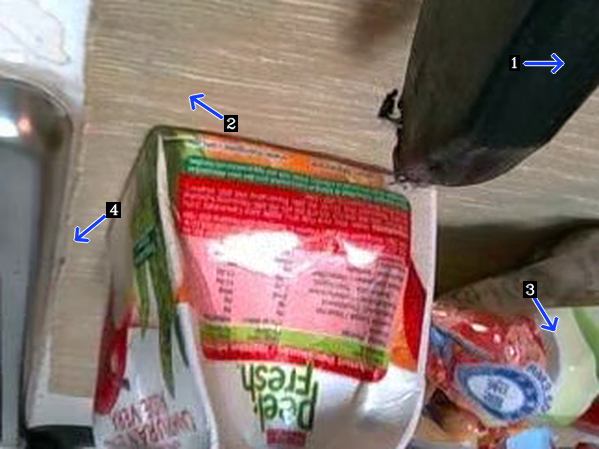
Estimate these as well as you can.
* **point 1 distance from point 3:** 5 inches
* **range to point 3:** 7 inches
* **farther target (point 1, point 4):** point 4
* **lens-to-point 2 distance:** 6 inches
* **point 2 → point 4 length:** 3 inches
